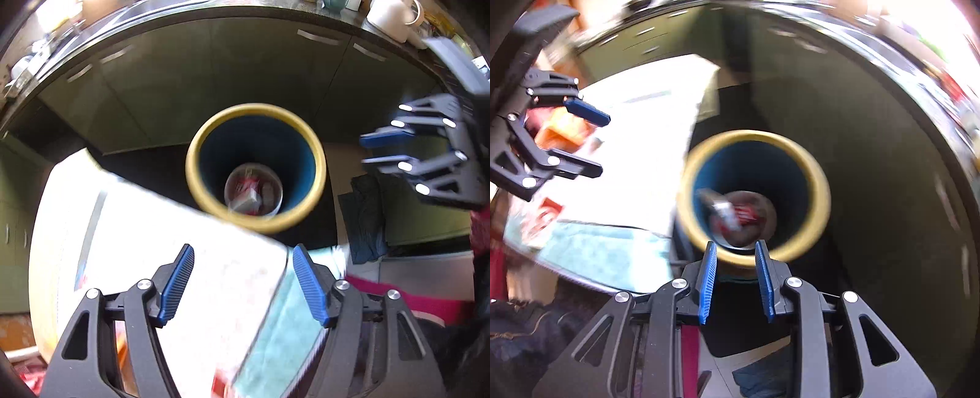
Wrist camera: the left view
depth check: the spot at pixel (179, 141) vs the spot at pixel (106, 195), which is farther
the spot at pixel (179, 141)

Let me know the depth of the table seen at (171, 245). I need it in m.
approximately 0.219 meters

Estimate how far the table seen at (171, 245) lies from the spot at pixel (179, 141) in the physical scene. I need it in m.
approximately 0.855 meters

